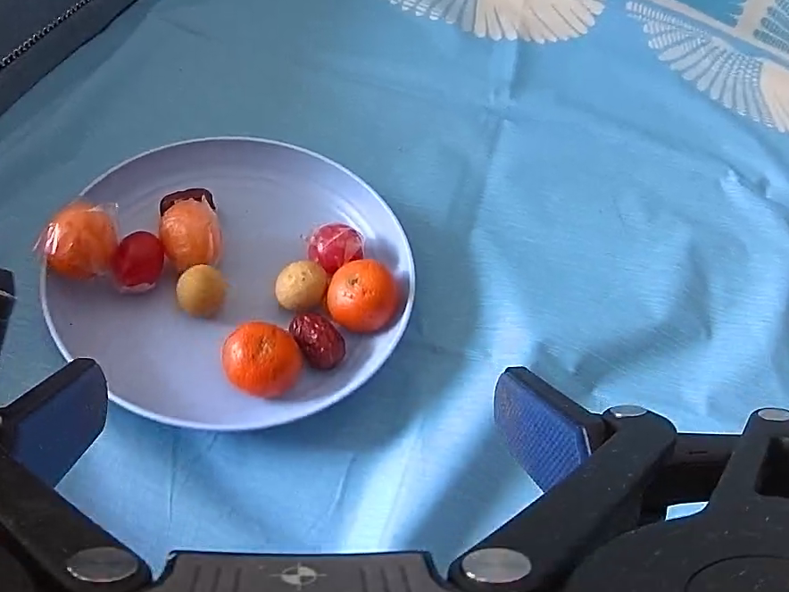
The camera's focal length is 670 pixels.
Does the orange at pixel (260,351) measure less than 0.07m from side to side?
yes
Which is nearer in depth, the tan round fruit at pixel (200,291) or the plate?
the tan round fruit
How far apart are the plate at pixel (274,194) and the tan round fruit at pixel (200,291) in real space, point to point?
0.092m
How far does the camera sit from the orange at pixel (260,351)?
0.307m
